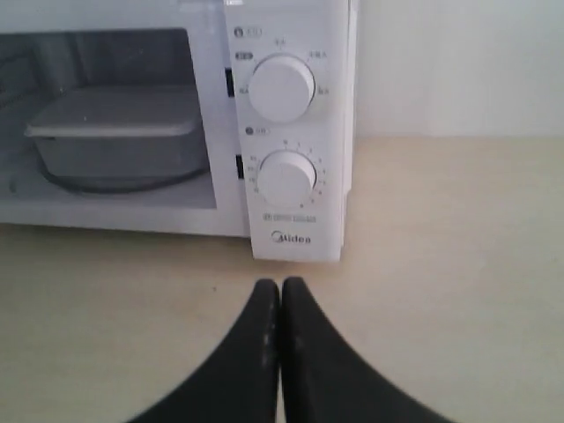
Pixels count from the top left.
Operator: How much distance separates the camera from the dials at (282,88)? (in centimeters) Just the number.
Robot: 29.7
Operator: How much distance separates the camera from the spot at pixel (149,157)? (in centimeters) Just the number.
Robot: 46.7
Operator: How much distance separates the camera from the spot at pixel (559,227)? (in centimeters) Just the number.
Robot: 45.1
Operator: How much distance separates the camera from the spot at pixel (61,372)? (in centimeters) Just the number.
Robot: 33.6
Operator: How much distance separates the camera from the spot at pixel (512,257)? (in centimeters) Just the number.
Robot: 41.7
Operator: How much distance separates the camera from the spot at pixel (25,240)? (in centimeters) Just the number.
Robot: 49.3
